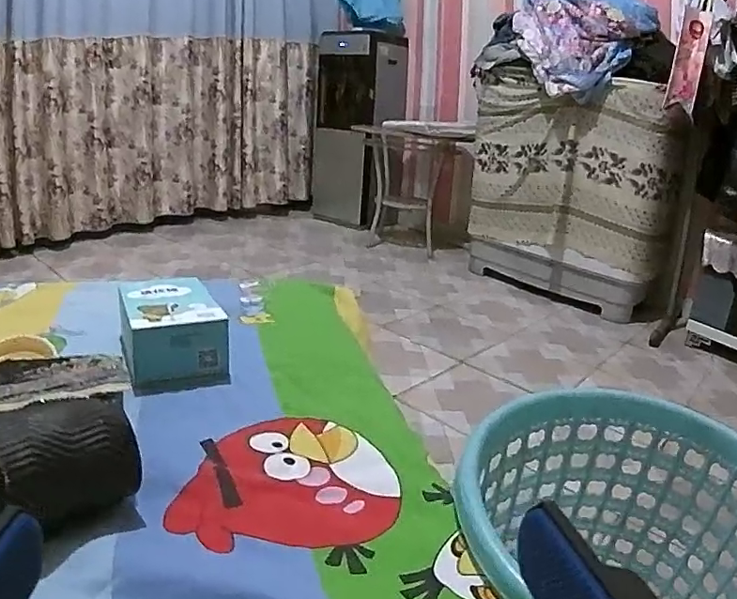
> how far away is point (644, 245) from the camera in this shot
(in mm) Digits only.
1919
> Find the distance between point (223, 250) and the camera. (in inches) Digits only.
96.2
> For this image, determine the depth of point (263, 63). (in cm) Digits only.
282.9
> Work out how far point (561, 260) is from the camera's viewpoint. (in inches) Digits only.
82.3
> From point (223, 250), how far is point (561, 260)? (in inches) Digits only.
55.0
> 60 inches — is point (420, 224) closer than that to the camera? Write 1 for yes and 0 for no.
0
